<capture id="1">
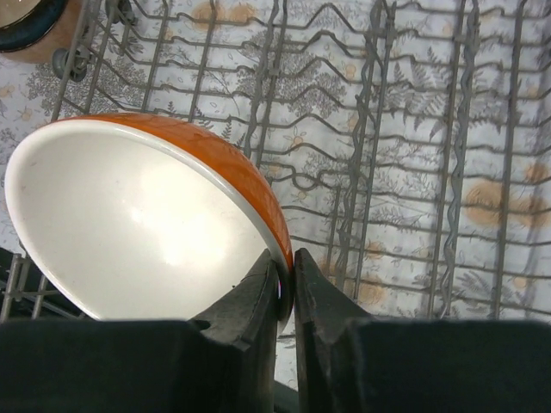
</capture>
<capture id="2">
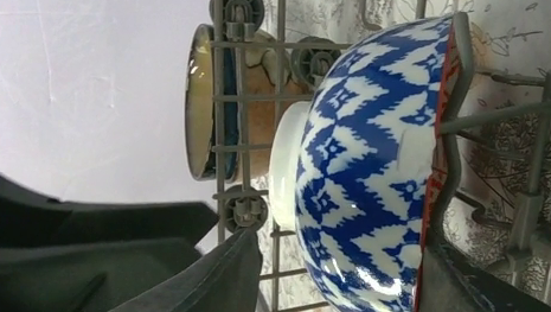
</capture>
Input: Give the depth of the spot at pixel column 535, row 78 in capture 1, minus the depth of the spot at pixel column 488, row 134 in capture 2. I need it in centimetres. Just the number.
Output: 15
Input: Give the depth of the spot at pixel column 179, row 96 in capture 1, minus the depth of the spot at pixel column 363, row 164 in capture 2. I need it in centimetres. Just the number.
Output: 29
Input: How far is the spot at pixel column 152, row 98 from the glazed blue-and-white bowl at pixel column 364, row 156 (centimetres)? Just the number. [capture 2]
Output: 57
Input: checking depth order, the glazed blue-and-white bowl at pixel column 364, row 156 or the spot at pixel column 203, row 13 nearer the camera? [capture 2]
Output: glazed blue-and-white bowl at pixel column 364, row 156
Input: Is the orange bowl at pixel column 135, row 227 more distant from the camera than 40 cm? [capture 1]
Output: No
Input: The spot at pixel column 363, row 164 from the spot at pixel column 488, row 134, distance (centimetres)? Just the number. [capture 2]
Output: 10
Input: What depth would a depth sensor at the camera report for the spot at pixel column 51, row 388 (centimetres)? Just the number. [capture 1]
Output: 3
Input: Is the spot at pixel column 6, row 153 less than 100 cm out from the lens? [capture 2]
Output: Yes
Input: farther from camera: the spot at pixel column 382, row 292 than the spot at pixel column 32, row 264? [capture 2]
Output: No
